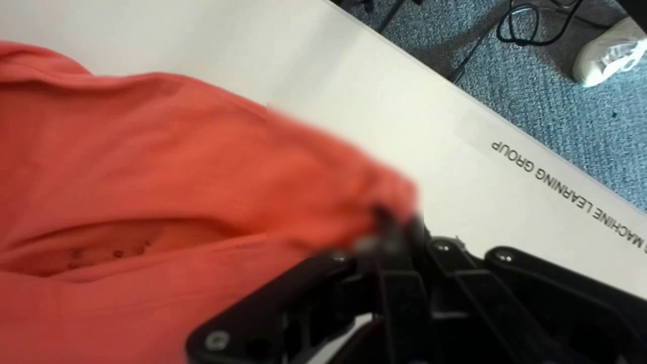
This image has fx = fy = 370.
**Question:** Tell me: pixel <613, 278> or pixel <614, 39>, which is nearer the camera?
**Answer:** I'd say pixel <613, 278>.

**Question:** From this vantage point, how far off is pixel <579, 154>, in inches? Roughly is fine.
**Answer:** About 42 inches.

**Question:** which one closer to camera, pixel <408, 212> or pixel <178, 47>?
**Answer:** Pretty sure it's pixel <408, 212>.

**Question:** Pixel <35, 34> — depth, in inches? Roughly is fine.
**Answer:** 8 inches.

